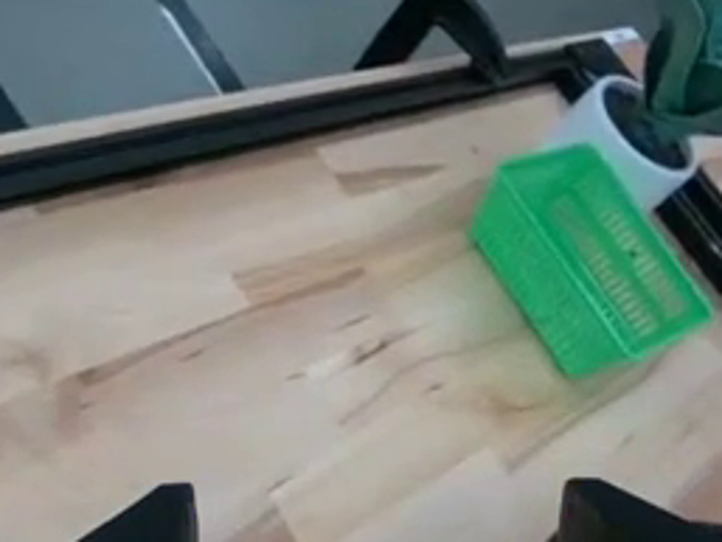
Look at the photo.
Which is further into the scene, the point at (x=686, y=99) or the point at (x=85, y=439)?
the point at (x=686, y=99)
Need the farther of the point at (x=265, y=18) and the point at (x=40, y=32) from the camera.
the point at (x=265, y=18)
The point at (x=206, y=411) or the point at (x=43, y=15): which one is nearer the camera?
the point at (x=206, y=411)
Depth estimate for the point at (x=464, y=35), please. A rough figure will do.
72 centimetres
Work out how far the point at (x=265, y=18) is from the point at (x=206, y=411). A rough figure will do.
174 centimetres
